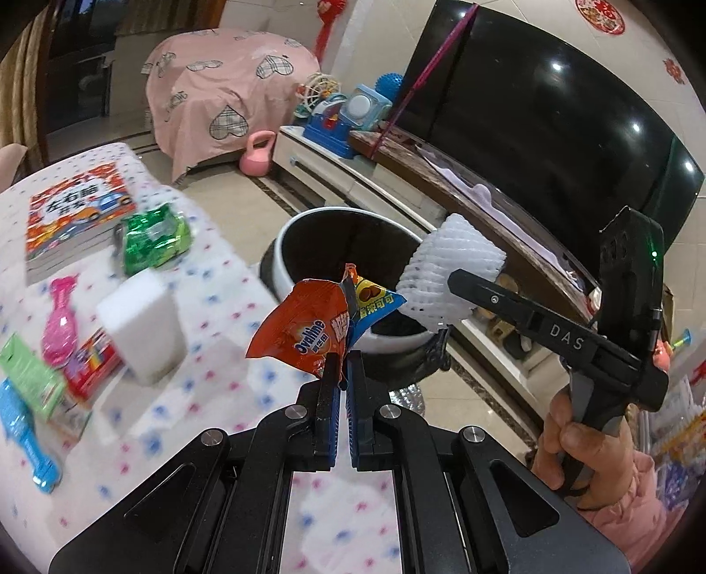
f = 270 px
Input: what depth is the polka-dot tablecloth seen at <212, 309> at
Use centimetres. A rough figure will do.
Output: Around 22 cm.
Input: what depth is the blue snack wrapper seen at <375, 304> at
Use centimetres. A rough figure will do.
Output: Around 12 cm.
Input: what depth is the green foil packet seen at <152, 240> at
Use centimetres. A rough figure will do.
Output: Around 22 cm.
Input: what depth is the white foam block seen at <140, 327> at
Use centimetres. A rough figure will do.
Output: Around 12 cm.
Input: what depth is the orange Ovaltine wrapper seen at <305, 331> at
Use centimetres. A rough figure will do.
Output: Around 13 cm.
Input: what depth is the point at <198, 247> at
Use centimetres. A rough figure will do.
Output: Around 26 cm.
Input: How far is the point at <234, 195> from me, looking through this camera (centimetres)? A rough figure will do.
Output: Around 119 cm.
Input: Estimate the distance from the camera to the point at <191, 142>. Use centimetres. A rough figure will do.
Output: Around 100 cm.
